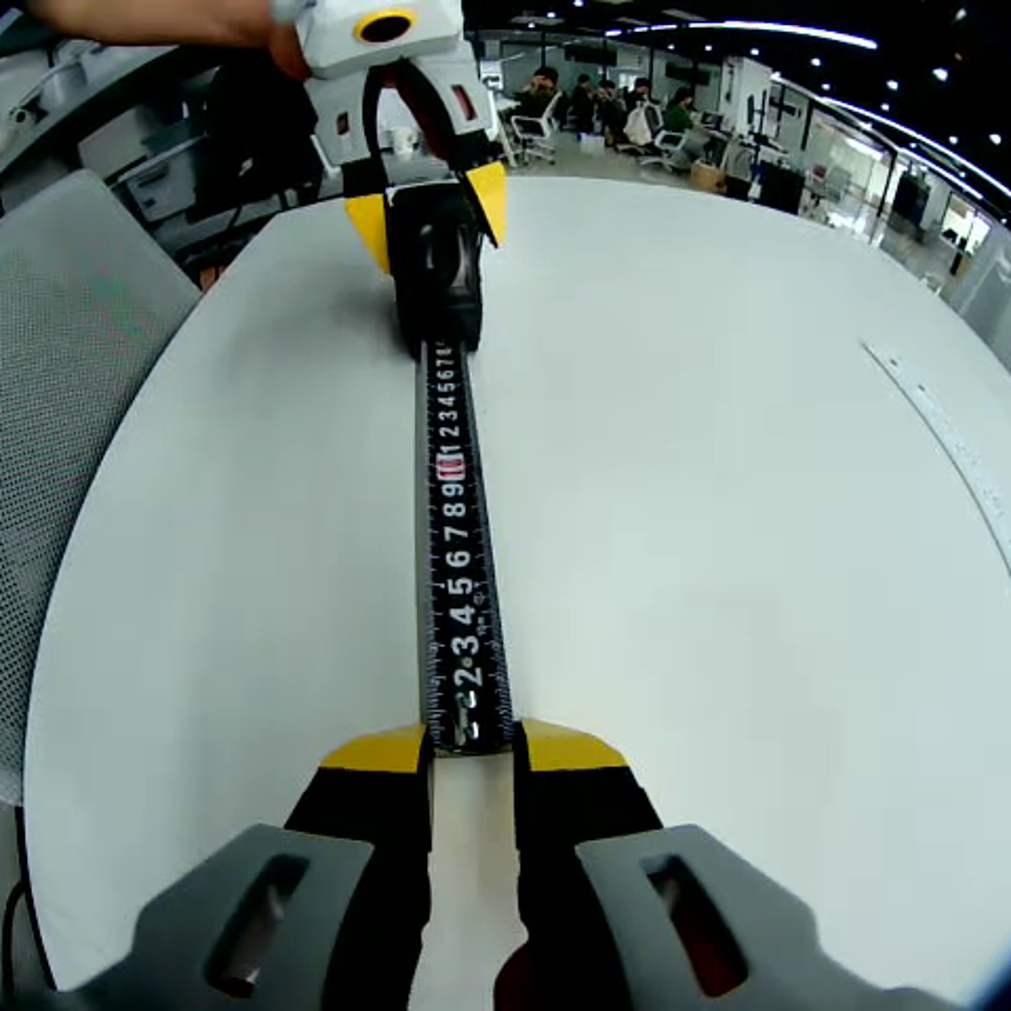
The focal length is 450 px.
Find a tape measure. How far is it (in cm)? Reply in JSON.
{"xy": [470, 717], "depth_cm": 11.2}
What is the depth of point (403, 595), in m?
0.15
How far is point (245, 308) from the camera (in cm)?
30.1
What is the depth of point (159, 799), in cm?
11.0
